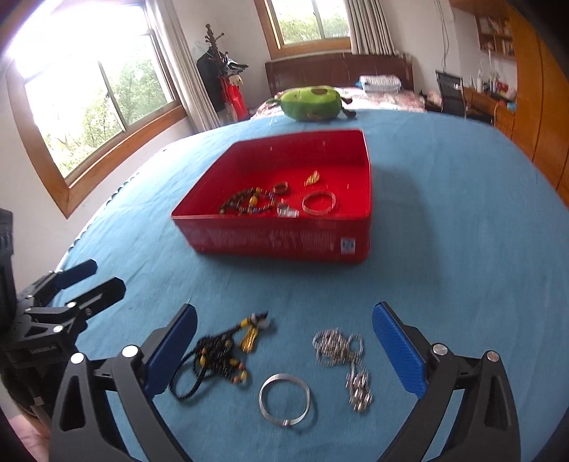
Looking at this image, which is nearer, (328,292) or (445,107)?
(328,292)

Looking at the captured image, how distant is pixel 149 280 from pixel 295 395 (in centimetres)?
26.4

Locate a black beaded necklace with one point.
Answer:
(221,355)

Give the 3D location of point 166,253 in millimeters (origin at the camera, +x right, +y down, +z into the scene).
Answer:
(-191, 17, 319)

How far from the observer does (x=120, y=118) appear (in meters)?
1.149

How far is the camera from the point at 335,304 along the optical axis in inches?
8.17

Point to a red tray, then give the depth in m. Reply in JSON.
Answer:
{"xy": [270, 238], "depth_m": 0.233}

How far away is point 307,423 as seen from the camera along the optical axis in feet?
0.451

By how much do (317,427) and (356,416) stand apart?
34 mm

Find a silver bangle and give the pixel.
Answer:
(319,203)

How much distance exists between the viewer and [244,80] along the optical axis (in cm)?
223.9

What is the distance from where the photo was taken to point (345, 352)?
0.564 feet

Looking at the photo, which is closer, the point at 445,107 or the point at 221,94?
the point at 445,107

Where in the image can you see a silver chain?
(341, 352)

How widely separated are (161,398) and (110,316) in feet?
0.587

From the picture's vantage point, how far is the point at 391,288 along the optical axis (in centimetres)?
20.2

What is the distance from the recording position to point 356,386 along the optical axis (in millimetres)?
149

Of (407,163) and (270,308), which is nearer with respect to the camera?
(270,308)

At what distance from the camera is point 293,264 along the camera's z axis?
25.1 centimetres

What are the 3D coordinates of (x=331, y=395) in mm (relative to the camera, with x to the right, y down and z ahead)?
(40, 130, 151)

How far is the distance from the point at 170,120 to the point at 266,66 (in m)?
1.472

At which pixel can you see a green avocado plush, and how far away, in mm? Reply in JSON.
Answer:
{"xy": [313, 103], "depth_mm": 518}
